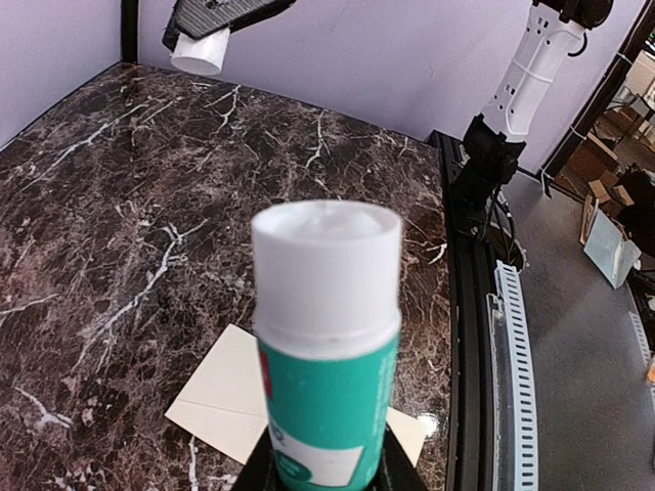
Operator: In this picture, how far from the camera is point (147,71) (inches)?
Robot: I'd say 23.8 inches.
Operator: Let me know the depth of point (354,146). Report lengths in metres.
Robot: It's roughly 0.576 metres from the lens.
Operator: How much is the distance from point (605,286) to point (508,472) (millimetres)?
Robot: I'd say 463 millimetres.
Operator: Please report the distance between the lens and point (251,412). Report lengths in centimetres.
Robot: That's 27.6 centimetres.
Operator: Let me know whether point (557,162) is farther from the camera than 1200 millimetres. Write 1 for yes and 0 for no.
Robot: 0
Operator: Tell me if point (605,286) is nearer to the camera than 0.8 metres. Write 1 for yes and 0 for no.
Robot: 1
